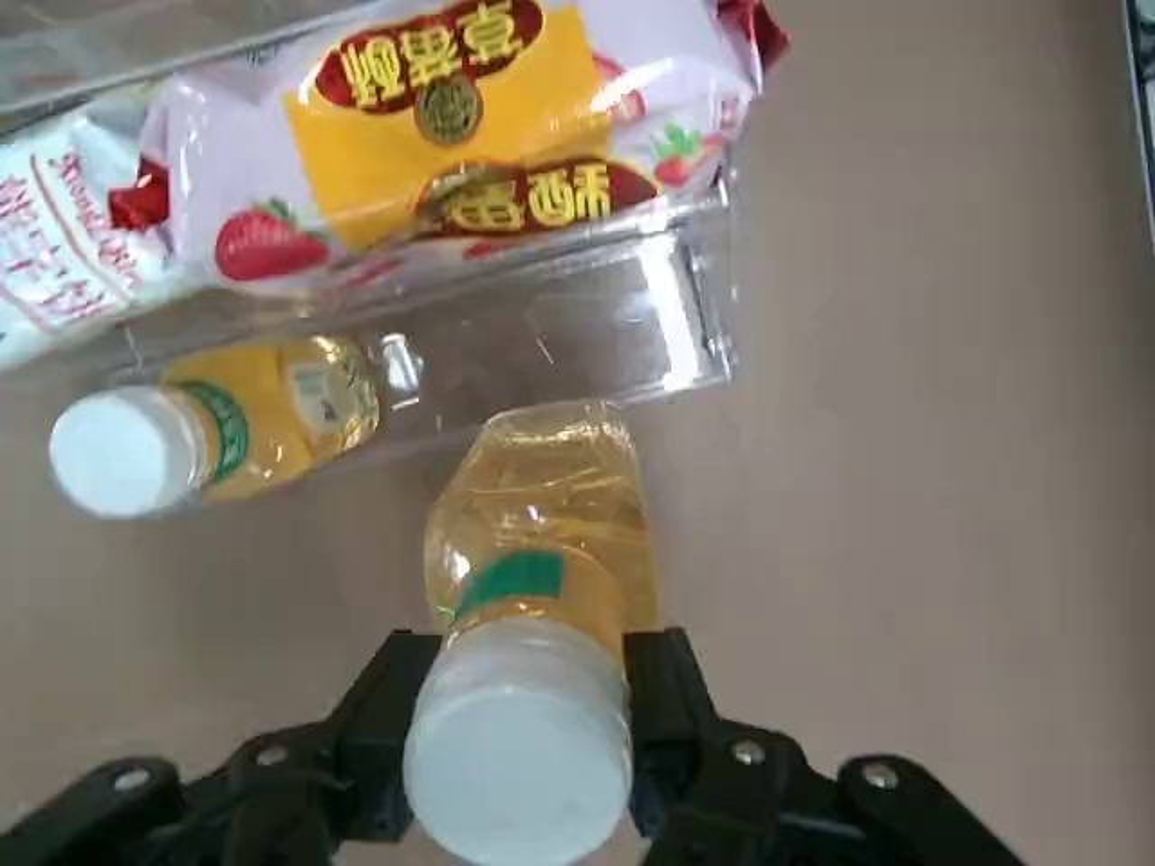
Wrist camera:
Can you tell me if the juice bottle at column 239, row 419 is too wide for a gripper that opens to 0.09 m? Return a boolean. False
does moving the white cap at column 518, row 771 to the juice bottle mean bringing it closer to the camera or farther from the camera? farther
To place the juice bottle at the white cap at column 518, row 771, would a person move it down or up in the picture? down
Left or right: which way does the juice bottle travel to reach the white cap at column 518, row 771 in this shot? right
